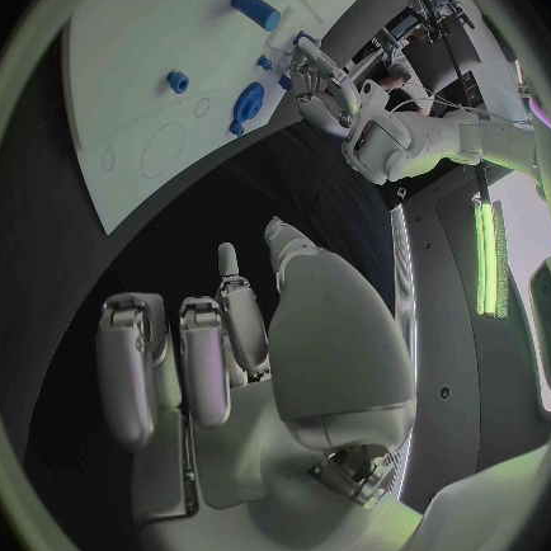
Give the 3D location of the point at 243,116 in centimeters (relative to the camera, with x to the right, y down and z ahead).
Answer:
(-5.2, -20.5, 22.8)

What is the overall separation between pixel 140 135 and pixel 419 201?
116.12 inches

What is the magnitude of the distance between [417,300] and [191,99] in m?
1.85

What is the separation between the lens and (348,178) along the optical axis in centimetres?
161.5

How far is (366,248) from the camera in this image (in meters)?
1.38

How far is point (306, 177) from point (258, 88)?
960mm

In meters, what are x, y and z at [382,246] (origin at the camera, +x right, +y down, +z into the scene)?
(1.192, -0.260, 1.682)

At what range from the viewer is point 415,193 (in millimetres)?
2041

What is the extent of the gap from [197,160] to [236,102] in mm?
106

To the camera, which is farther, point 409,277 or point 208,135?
point 409,277

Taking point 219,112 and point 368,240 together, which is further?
point 368,240

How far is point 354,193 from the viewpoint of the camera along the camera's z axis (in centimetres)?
158.6

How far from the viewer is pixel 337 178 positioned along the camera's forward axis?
141.7cm

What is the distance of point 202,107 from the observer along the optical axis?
0.16 metres

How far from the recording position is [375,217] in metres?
1.78

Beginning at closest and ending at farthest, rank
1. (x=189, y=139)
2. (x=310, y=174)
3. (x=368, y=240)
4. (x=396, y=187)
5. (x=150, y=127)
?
1. (x=150, y=127)
2. (x=189, y=139)
3. (x=310, y=174)
4. (x=368, y=240)
5. (x=396, y=187)

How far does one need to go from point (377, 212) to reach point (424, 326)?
4.256ft

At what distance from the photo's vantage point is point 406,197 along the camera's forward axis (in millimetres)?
2188

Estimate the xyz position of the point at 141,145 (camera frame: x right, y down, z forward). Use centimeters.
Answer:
(-13.1, -10.3, 11.9)

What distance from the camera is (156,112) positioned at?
0.354ft

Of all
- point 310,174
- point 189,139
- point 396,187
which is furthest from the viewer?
point 396,187

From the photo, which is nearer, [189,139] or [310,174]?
[189,139]

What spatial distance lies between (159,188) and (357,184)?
2.03 meters
